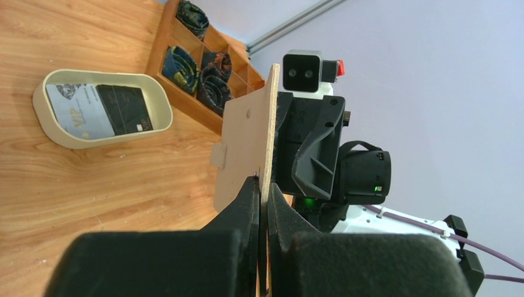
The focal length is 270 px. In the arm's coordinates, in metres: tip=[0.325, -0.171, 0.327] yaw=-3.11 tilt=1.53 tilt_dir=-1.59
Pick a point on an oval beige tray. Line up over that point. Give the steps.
Oval beige tray: at (62, 75)
Where the gripper would land: (43, 261)
Offset right in the picture ≈ -0.088 m (measured in the arm's xy plane; from this camera angle, the point appears right of the landing spot)
Offset up in the picture ≈ 0.215 m
Picture right, in the arm's axes = (cos(yaw), sin(yaw)) = (cos(-3.11), sin(-3.11)) = (-1.000, -0.032)
Picture up, in the arm's axes = (-sin(yaw), cos(yaw)) = (0.032, -1.000)
Move = offset right * picture right + offset up * picture up = -0.088 * (-1.000, -0.032) + 0.215 * (0.032, -1.000) = (0.095, -0.212) m
Goal = tip + move = (0.325, -0.171) + (0.095, -0.212) = (0.420, -0.383) m
Distance to move = sqrt(0.095^2 + (-0.212)^2) = 0.232 m
Lined up before the move (within 0.02 m)? 0.232 >= 0.02, so no
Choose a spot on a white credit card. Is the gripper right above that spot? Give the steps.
White credit card: at (82, 119)
Where the gripper would land: (43, 261)
Offset right in the picture ≈ -0.040 m (measured in the arm's xy plane; from this camera angle, the point appears right of the landing spot)
Offset up in the picture ≈ 0.182 m
Picture right, in the arm's axes = (cos(yaw), sin(yaw)) = (cos(-3.11), sin(-3.11)) = (-1.000, -0.032)
Picture up, in the arm's axes = (-sin(yaw), cos(yaw)) = (0.032, -1.000)
Move = offset right * picture right + offset up * picture up = -0.040 * (-1.000, -0.032) + 0.182 * (0.032, -1.000) = (0.046, -0.181) m
Goal = tip + move = (0.325, -0.171) + (0.046, -0.181) = (0.371, -0.352) m
Distance to move = sqrt(0.046^2 + (-0.181)^2) = 0.187 m
Lined up (within 0.02 m)? 0.187 >= 0.02, so no
